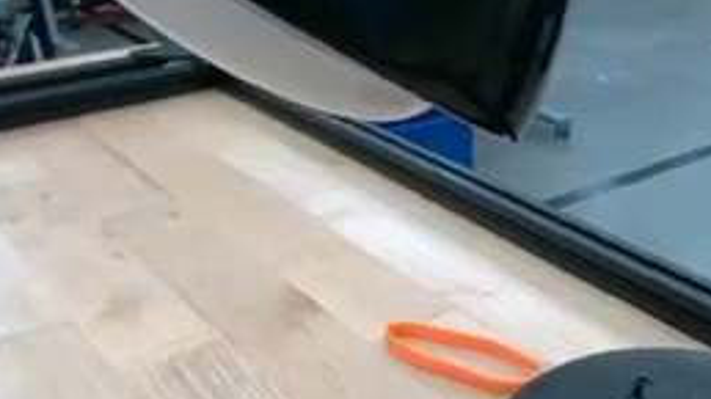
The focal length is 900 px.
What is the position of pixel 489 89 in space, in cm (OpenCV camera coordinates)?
(2.5, -2.0, 16.7)

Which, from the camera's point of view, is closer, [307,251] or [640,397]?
[640,397]

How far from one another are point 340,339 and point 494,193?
147 millimetres

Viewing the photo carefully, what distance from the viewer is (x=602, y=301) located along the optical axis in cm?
40.8

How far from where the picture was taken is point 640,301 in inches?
15.74

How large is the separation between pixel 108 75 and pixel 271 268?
1.150 ft

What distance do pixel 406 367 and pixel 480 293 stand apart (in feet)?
0.23

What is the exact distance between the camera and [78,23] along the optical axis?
2703mm

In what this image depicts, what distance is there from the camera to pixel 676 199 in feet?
8.01

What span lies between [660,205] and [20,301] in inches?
87.35

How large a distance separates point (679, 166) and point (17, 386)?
2560mm

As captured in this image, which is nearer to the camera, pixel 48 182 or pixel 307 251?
pixel 307 251

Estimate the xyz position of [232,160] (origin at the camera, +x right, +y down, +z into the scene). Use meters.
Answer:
(-0.076, -0.024, 0.617)

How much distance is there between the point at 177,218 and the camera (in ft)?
1.75

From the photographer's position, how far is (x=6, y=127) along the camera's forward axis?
0.70 metres

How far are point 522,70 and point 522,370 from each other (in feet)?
0.72

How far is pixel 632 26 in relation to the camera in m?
4.30

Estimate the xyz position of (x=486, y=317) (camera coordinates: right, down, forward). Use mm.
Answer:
(61, 55, 405)

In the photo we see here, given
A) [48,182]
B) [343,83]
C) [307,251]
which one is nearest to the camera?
[343,83]

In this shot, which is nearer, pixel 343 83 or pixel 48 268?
pixel 343 83

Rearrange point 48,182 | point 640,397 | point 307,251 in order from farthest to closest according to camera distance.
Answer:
1. point 48,182
2. point 307,251
3. point 640,397

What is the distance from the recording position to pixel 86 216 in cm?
54.8

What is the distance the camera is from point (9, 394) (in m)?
0.39
